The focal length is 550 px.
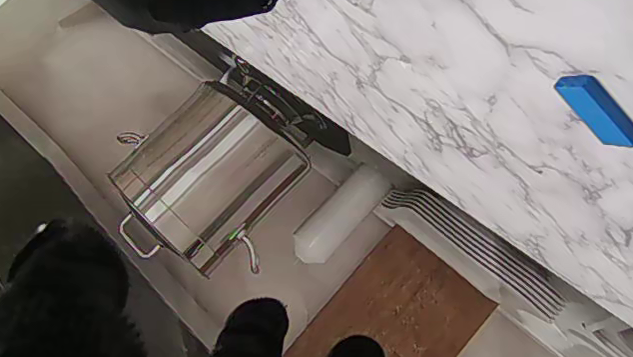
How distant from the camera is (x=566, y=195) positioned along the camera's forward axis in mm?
397

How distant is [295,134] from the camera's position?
84.4 cm

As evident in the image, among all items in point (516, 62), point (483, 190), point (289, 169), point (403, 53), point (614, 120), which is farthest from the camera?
point (289, 169)

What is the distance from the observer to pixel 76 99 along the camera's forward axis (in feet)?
3.26

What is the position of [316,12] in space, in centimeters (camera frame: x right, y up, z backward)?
(-0.1, 13.0, -42.4)

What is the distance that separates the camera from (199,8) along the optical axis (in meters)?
0.26

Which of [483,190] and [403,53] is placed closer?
[403,53]

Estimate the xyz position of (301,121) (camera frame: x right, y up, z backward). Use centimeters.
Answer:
(-2.5, 8.9, -85.2)

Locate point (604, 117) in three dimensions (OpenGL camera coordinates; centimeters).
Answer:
(13.3, 2.8, -25.4)

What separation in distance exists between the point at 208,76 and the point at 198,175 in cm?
19.9

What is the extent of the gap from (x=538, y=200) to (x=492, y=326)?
26.9 centimetres

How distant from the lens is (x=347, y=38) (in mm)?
429

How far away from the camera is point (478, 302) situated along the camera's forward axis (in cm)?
67.7

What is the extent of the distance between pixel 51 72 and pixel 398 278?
30.23 inches

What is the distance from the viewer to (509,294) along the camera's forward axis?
666mm

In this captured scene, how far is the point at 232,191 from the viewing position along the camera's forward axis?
0.82 meters

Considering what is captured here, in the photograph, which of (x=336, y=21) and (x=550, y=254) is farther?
(x=550, y=254)

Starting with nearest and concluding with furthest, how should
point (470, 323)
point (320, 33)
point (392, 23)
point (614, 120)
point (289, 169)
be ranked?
1. point (614, 120)
2. point (392, 23)
3. point (320, 33)
4. point (470, 323)
5. point (289, 169)

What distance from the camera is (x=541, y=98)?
29.3 centimetres

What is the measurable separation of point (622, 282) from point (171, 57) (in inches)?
31.28

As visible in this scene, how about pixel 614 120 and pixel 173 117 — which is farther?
pixel 173 117

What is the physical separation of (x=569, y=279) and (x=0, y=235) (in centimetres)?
83.7

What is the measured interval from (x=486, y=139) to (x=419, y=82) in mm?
66
